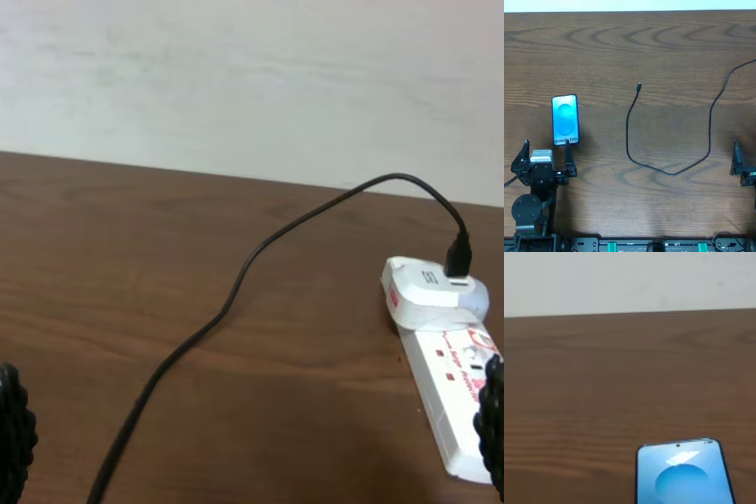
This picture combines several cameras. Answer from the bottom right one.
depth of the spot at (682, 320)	0.570 m
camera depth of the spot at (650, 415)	0.388 m
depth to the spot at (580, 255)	0.579 m
